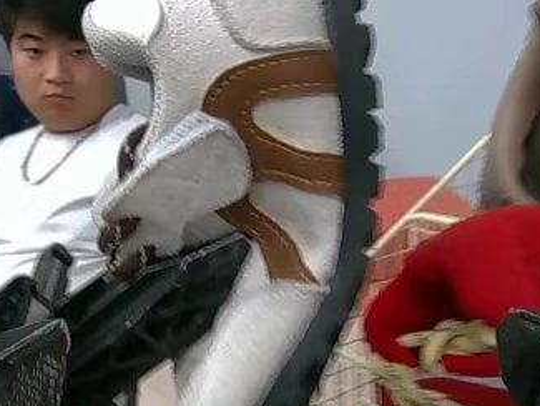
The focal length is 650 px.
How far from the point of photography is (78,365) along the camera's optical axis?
184 millimetres

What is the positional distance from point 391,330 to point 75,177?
86.5 cm

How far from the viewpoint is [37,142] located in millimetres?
1096

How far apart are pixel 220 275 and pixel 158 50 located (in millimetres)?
63

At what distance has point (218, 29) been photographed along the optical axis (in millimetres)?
163

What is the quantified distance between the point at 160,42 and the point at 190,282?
0.065 meters

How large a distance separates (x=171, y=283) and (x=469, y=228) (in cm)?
9.7

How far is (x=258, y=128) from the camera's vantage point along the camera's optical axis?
0.165 metres

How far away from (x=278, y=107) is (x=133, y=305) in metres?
0.070

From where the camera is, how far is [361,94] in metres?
0.168

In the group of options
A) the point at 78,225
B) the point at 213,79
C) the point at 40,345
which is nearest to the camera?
the point at 40,345

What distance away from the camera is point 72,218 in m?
0.992

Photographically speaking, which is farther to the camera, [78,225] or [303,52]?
[78,225]

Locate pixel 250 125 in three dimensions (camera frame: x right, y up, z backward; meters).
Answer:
(-0.006, 0.019, -0.165)

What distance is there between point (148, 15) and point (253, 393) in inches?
3.86

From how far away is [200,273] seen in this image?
7.20 inches

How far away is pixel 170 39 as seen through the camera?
0.536 feet

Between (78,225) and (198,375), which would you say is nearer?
(198,375)

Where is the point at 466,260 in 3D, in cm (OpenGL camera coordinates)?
(6.0, -1.8, -20.3)

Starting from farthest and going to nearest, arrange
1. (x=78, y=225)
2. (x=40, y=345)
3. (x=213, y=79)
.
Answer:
1. (x=78, y=225)
2. (x=213, y=79)
3. (x=40, y=345)

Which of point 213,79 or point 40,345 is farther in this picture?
point 213,79

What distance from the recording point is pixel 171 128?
16.7 cm

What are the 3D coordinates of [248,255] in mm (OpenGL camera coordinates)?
(-7, -15, -179)
